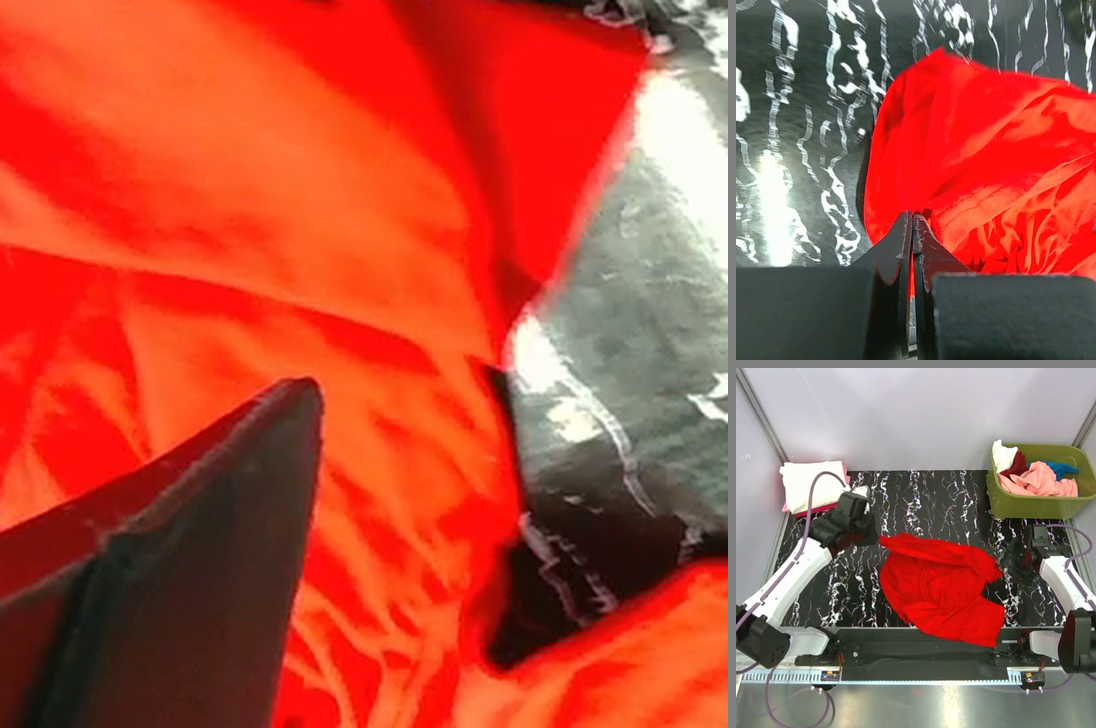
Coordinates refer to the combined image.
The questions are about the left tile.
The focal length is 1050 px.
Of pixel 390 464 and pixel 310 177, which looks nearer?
pixel 310 177

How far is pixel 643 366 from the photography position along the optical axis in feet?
0.699

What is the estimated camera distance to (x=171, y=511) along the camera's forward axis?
0.104 m

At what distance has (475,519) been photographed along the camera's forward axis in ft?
0.845

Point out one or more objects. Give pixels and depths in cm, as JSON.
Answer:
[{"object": "shirt", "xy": [108, 153], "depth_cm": 20.0}]

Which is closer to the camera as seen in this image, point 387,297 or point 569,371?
point 387,297

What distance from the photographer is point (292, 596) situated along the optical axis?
143mm

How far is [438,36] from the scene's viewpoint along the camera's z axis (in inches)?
6.87

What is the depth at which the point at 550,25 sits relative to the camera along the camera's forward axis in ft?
0.567

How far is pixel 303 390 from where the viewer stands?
0.149 meters

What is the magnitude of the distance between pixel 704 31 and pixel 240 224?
0.092 metres

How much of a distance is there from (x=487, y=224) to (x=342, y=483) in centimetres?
9.2

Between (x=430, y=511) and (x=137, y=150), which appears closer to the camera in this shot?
(x=137, y=150)

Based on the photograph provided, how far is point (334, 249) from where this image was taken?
0.648ft

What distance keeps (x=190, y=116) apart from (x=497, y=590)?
15.0cm

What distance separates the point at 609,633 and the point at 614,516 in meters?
0.037

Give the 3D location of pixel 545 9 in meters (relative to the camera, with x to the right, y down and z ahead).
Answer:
(0.031, -0.062, 0.175)

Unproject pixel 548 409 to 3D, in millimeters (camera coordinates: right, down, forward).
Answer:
(41, 10, 233)
